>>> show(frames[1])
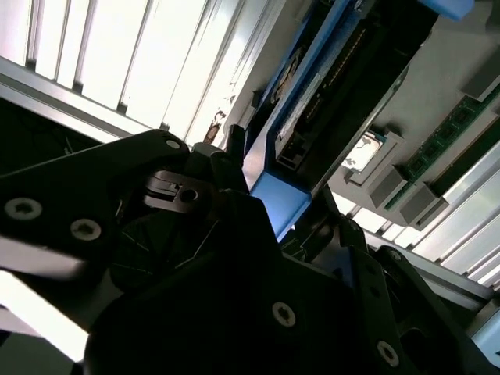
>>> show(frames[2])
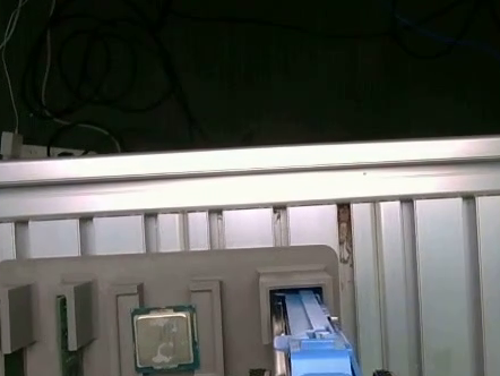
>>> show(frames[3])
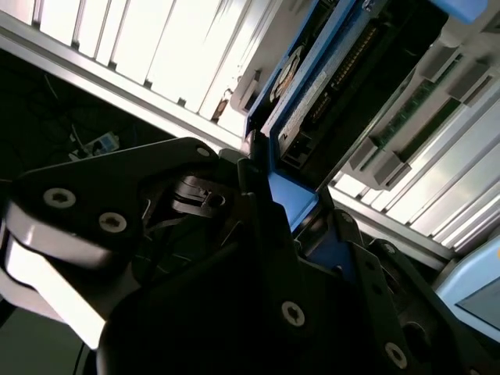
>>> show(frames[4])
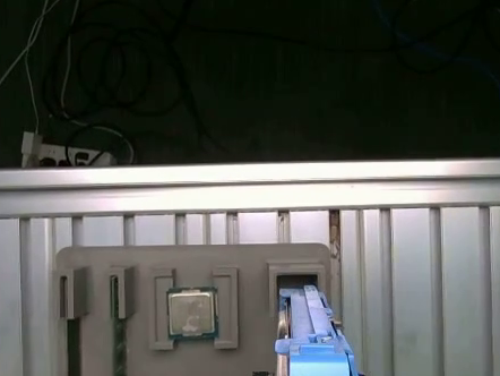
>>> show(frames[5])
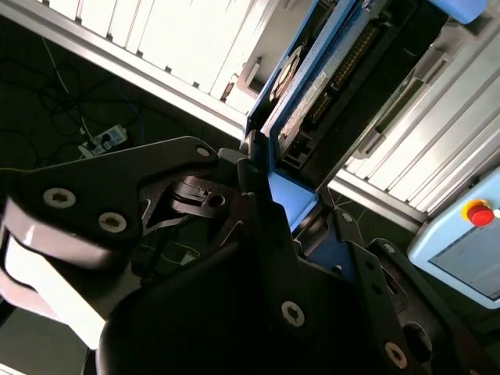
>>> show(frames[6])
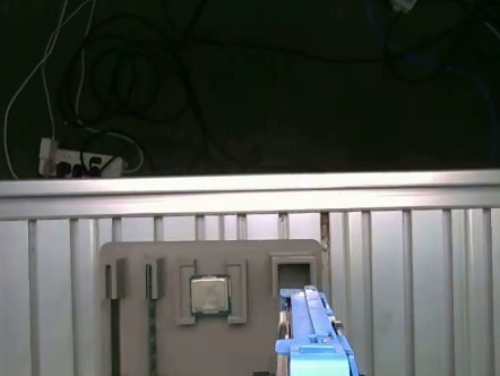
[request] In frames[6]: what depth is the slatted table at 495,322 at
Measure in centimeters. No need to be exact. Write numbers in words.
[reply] Forty-one centimetres
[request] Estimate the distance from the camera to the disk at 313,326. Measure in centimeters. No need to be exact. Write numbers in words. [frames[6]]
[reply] Sixteen centimetres
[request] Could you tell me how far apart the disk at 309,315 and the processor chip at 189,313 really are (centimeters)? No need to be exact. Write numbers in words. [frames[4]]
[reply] Sixteen centimetres
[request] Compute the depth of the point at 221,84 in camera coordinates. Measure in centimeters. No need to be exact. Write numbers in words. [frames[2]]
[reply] One hundred thirteen centimetres
